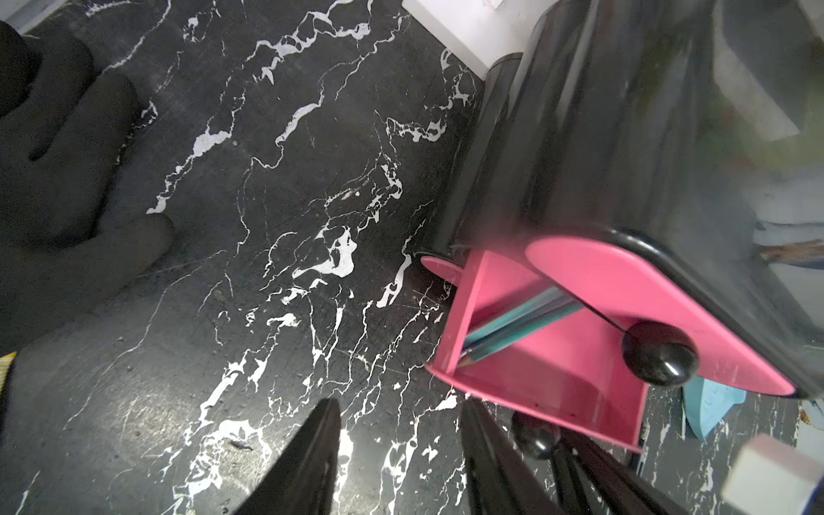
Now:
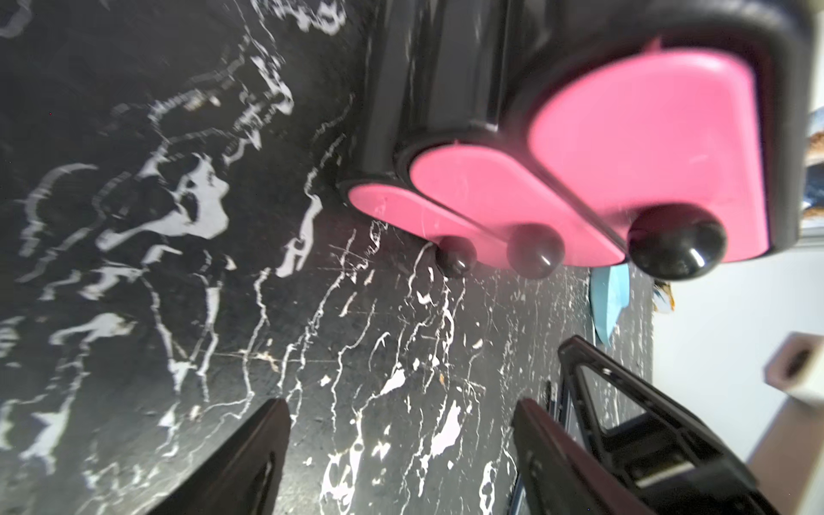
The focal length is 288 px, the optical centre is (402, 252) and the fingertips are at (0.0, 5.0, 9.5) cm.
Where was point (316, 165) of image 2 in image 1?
[411, 233]
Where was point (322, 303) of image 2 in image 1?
[402, 330]
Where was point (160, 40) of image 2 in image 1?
[335, 161]
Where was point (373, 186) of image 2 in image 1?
[437, 259]
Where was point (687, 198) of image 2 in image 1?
[667, 321]
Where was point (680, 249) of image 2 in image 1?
[661, 355]
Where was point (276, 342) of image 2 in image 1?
[369, 350]
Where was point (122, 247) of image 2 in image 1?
[301, 277]
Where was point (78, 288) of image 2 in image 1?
[281, 297]
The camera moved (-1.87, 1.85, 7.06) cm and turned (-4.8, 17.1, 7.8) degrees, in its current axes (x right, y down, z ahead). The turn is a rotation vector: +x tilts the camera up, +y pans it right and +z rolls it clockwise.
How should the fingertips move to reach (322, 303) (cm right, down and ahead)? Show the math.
In image 1: (402, 330)
Lens distortion: small
Without the rotation = (402, 330) rotated by (4.8, -17.1, -7.8) degrees = (324, 312)
Shift in y = 312 - 303 = 9 px, too small to triangulate
Estimated depth ≈ 18.2 cm
Right of the camera ≈ -5.1 cm
Down from the camera ≈ 3.0 cm
From the fingertips = (right, down, depth) - fingertips = (-5.1, 3.0, 18.2) - (0.0, 5.0, 9.5) = (-5.1, -2.0, 8.7) cm
Between the fingers? no
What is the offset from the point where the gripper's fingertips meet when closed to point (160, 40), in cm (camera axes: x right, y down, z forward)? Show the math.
In image 1: (335, 161)
Lens distortion: small
Without the rotation = (335, 161) rotated by (4.8, -17.1, -7.8) degrees = (214, 137)
Shift in y = 137 - 40 = 97 px
Pixels from centre = 137 - 252 = -115 px
Depth = (focal length · move down - pixels from centre · move ahead) / shift = (288 · 1.85 - (-115) · 7.06) / 97 = (532.8 - (-811.9)) / 97 = 1344.7 / 97 = 13.9 cm
Right of the camera ≈ -11.7 cm
Down from the camera ≈ -9.6 cm
From the fingertips = (right, down, depth) - fingertips = (-11.7, -9.6, 13.9) - (0.0, 5.0, 9.5) = (-11.7, -14.6, 4.4) cm
Between the fingers? no
